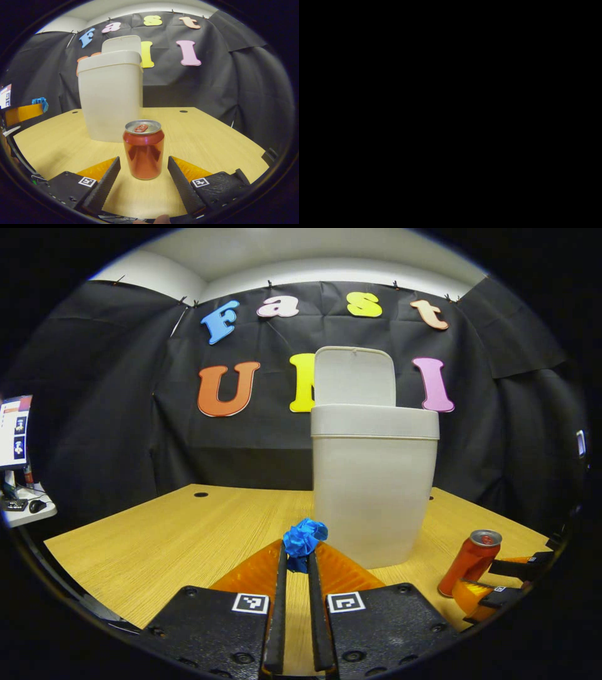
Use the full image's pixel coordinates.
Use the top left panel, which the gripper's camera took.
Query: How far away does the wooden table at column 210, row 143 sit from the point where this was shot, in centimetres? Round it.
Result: 25
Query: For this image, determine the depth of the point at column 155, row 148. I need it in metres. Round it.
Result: 0.13
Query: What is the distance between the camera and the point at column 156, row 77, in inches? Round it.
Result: 29
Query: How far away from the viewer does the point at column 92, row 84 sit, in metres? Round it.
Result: 0.24
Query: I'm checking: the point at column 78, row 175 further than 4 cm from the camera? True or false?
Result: true
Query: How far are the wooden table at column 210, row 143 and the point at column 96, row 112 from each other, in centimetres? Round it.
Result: 36
